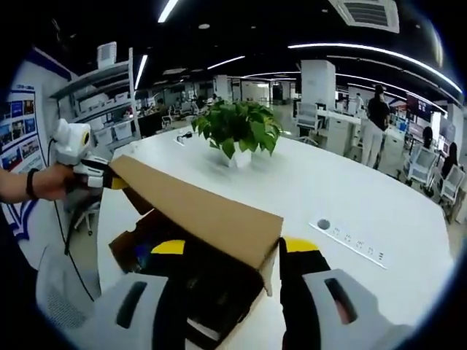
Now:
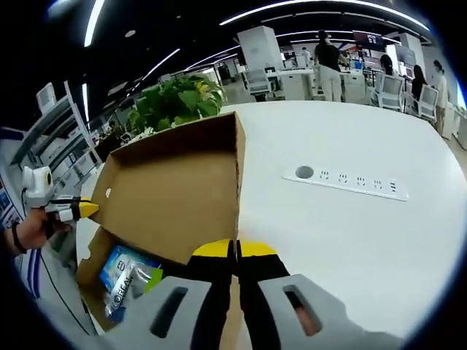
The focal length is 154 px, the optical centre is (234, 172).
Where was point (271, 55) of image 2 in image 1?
[326, 92]
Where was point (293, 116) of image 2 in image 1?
[331, 171]
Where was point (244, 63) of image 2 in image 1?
[299, 91]
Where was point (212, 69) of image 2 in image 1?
[267, 85]
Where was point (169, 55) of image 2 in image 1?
[233, 59]
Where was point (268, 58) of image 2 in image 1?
[322, 94]
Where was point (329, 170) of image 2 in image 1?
[341, 228]
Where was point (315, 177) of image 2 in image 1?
[329, 231]
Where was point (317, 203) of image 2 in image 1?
[325, 249]
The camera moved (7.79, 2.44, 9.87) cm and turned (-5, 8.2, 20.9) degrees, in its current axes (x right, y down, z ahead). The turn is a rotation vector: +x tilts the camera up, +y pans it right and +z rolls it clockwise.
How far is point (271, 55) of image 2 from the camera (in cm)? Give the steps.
Same point in image 1: (326, 92)
Lens distortion: too large to triangulate
Estimated depth: about 379.1 cm
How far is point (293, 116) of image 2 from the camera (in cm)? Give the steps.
Same point in image 1: (331, 171)
Lens distortion: too large to triangulate
Estimated depth: about 55.7 cm
